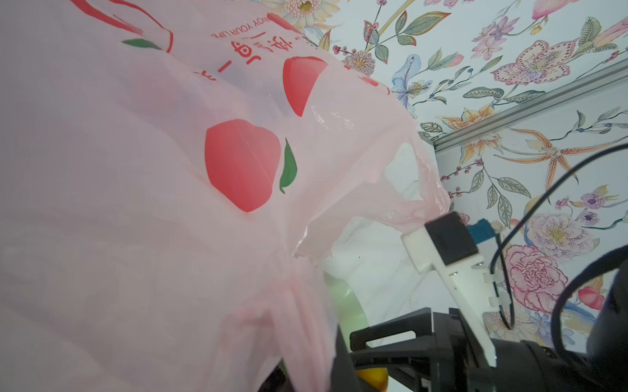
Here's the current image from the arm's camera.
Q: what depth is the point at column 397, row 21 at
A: Looks like 455 millimeters.
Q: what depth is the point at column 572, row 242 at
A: Looks like 574 millimeters.
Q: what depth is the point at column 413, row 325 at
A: Looks like 213 millimeters.
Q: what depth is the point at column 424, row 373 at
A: Looks like 162 millimeters.
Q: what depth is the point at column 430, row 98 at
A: Looks like 659 millimeters.
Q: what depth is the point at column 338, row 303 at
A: Looks like 337 millimeters.
